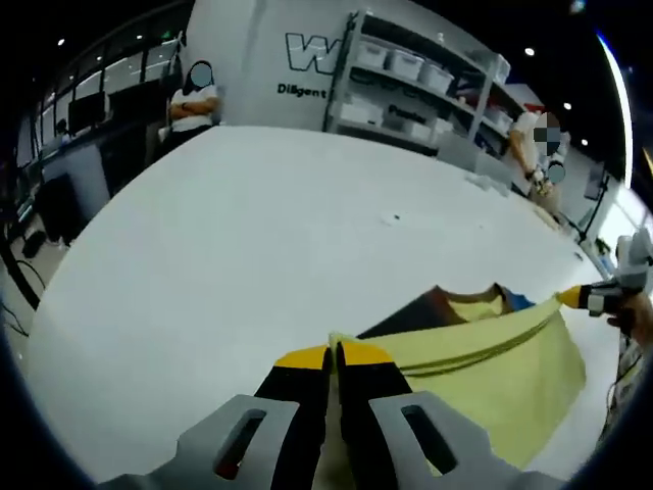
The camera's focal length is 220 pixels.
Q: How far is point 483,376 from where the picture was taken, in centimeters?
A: Roughly 12.0 cm.
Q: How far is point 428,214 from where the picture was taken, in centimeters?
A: Roughly 35.4 cm.
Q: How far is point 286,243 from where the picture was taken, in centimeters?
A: Roughly 22.5 cm.
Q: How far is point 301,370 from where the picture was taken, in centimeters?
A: Roughly 8.0 cm.
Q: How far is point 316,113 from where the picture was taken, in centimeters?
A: Roughly 208.8 cm.
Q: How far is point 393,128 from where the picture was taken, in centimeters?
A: Roughly 231.2 cm.
